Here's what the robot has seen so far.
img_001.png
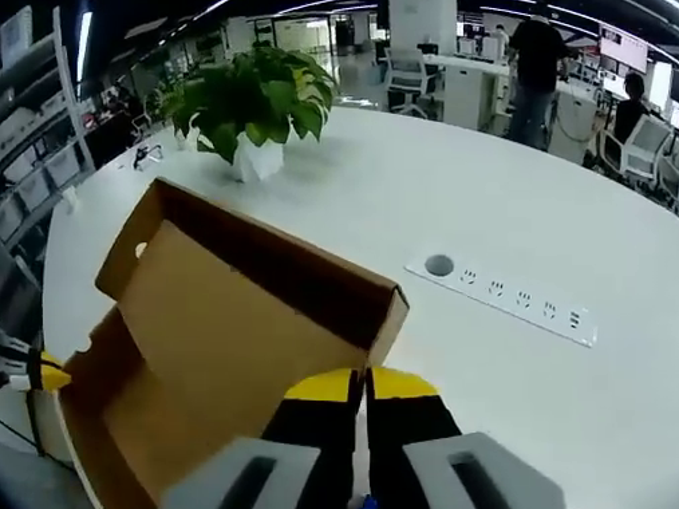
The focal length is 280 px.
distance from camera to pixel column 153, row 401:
7.1 inches
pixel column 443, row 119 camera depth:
105.1 inches
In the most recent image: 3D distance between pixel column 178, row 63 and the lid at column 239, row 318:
265.0 inches
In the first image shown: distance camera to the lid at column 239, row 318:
7.3 inches
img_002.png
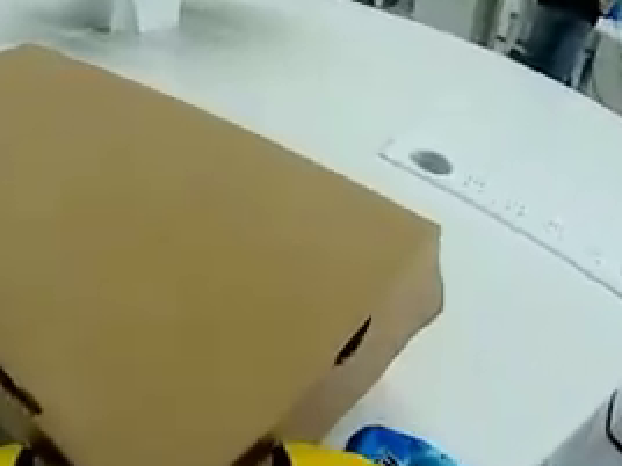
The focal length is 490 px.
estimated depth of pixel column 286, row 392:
4.5 inches
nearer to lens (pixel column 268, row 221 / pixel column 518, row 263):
Pixel column 268, row 221
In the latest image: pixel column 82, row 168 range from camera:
6.7 inches
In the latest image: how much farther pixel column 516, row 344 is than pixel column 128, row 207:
4.9 inches
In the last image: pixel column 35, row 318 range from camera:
4.5 inches
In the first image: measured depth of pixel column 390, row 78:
107.6 inches
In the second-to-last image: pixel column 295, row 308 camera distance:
6.9 inches
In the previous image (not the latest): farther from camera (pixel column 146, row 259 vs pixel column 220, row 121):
Pixel column 220, row 121
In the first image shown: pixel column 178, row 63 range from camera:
168.4 inches
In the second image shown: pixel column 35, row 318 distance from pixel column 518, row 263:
13.0 inches
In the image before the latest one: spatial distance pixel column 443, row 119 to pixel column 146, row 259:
123.1 inches
